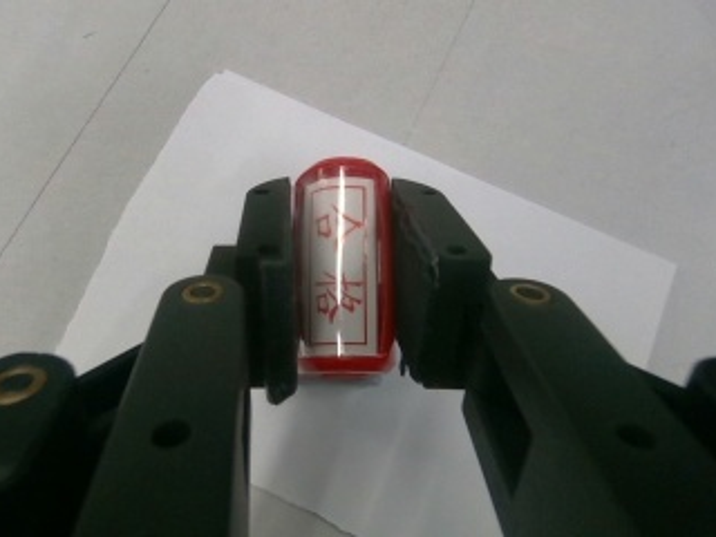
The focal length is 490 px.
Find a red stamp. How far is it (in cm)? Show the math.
Location: (341, 269)
Edge pixels: (340, 157), (348, 374)
Apparent size = √((348 - 340)² + (374 - 157)²) = 217 px
Real size ≈ 4.8 cm
Distance from the camera = focal length · real size / apparent size = 490 · 4.8 / 217 = 10.8 cm
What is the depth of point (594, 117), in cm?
14.8
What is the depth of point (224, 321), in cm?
7.3
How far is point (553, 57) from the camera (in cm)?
15.3
